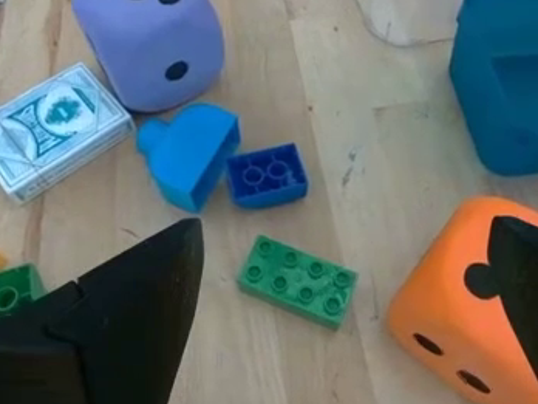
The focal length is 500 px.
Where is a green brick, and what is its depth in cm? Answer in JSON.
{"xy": [291, 279], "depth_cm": 28.7}
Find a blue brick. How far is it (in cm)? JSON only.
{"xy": [268, 177], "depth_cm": 31.8}
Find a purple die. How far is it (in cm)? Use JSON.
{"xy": [144, 10], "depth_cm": 31.3}
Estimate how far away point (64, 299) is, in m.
0.07
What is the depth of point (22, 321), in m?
0.06
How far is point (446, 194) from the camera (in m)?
0.34
